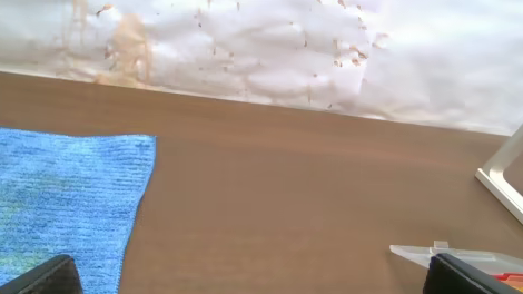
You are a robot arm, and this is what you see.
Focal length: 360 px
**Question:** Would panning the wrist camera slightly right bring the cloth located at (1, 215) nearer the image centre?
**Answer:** no

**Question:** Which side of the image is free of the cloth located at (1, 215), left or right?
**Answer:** right

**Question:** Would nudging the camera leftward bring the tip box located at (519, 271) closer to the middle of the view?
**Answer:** no

